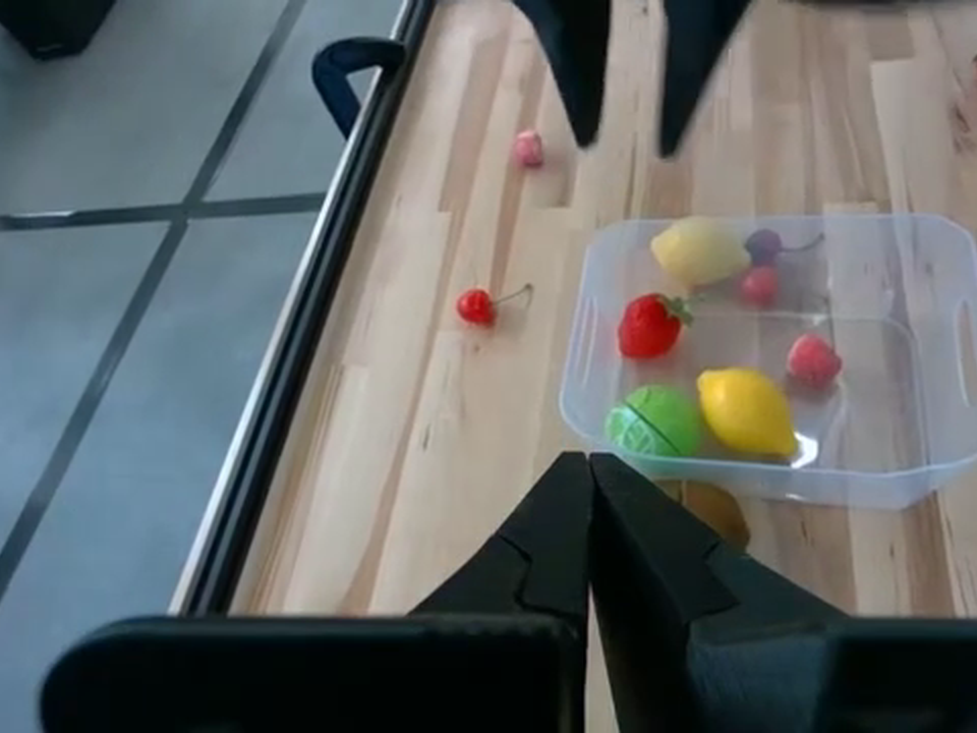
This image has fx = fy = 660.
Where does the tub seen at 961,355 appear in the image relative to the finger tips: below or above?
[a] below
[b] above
[b]

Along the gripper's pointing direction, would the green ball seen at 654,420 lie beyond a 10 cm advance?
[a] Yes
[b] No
[a]

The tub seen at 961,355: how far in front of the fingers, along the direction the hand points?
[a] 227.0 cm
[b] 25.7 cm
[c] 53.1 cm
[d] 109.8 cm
[b]

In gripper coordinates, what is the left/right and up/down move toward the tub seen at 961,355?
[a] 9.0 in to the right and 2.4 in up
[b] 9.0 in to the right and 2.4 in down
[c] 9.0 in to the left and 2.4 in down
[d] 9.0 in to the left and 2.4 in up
[b]

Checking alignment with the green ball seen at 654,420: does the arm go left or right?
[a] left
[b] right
[b]

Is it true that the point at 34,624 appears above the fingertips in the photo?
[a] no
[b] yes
[a]

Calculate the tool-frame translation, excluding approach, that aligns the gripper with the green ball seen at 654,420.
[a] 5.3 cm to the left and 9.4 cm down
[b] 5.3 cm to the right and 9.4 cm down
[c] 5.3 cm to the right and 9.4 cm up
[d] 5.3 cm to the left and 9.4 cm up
[b]

